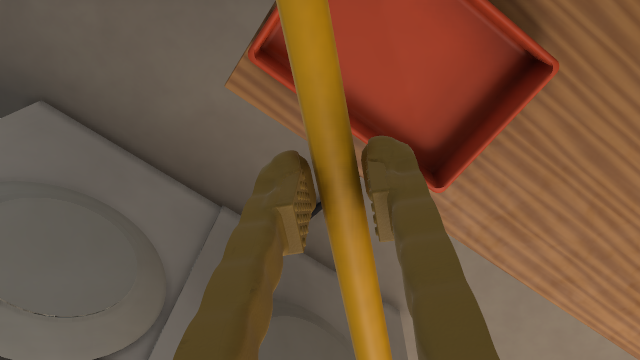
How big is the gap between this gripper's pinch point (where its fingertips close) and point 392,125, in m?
0.37

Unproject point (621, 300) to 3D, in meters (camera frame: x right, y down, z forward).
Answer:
(0.410, 0.164, 0.628)

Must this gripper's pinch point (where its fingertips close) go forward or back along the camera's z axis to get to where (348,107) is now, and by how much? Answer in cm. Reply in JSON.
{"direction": "forward", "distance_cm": 34.8}

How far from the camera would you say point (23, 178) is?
1.08 m

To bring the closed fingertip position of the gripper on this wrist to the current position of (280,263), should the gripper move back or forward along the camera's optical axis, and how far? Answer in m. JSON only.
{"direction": "back", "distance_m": 0.043}

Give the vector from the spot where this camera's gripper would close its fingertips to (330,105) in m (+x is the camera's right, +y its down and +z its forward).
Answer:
(-0.003, -0.024, -0.022)

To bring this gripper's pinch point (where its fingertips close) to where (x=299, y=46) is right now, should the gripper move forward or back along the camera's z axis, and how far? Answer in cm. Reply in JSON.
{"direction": "back", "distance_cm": 2.9}

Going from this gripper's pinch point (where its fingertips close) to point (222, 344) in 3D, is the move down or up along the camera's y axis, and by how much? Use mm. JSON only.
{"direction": "down", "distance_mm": 32}

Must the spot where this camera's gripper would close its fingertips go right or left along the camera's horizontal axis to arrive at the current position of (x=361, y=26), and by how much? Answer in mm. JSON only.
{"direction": "right", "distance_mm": 37}

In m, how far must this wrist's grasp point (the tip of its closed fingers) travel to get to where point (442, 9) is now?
0.37

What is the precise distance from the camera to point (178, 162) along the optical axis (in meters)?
1.42

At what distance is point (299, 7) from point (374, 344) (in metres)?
0.14

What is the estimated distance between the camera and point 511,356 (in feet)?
5.58

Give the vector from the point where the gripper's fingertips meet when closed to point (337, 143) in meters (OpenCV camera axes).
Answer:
(-0.001, -0.012, -0.016)

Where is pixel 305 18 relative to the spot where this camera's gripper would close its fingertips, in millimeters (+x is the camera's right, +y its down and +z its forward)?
(-11, -48, -34)

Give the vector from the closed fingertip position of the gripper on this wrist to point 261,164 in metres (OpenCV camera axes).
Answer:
(-0.186, -0.047, 1.241)

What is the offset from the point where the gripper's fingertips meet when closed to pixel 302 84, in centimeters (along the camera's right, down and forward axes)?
(-1.3, -3.0, -2.3)

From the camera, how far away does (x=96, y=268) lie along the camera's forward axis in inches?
38.06
